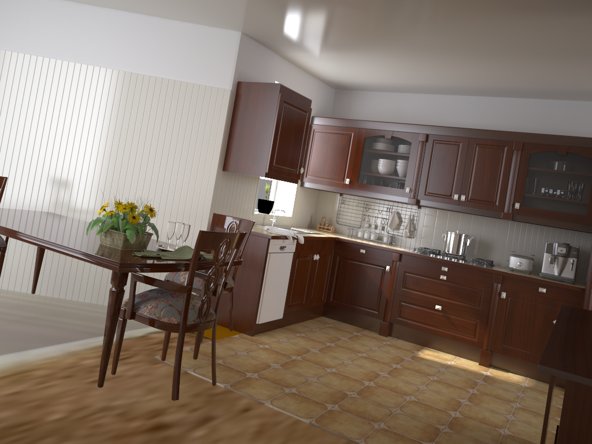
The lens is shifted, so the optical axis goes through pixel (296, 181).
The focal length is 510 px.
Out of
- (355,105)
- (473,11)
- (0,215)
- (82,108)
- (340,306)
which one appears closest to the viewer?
(0,215)

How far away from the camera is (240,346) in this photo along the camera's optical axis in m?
3.72

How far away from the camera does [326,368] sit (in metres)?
3.56

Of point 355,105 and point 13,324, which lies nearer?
point 13,324

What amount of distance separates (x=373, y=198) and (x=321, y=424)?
2.96m

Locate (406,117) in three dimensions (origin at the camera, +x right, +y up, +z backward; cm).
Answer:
(119, 69, -550)

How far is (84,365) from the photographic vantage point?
2.93 m

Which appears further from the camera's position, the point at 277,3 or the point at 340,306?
the point at 340,306

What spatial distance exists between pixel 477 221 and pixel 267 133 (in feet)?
7.65

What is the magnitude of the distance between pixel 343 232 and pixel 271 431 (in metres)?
3.34

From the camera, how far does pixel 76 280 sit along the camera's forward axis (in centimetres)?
423

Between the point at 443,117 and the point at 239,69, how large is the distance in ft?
7.35

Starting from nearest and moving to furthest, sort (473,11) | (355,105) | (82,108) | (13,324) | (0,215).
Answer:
(0,215) → (473,11) → (13,324) → (82,108) → (355,105)

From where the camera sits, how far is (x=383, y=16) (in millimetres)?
3452

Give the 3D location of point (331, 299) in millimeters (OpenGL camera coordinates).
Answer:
(353, -1179, -5080)

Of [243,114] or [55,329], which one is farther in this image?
[243,114]

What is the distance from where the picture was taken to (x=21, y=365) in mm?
2790

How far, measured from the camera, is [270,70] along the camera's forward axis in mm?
4781

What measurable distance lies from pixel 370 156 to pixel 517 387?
241 cm

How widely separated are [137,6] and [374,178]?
8.77 ft

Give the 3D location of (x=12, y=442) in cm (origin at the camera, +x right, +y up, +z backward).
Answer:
(-113, -105, -204)

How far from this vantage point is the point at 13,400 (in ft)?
7.82

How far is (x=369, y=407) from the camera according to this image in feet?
9.81
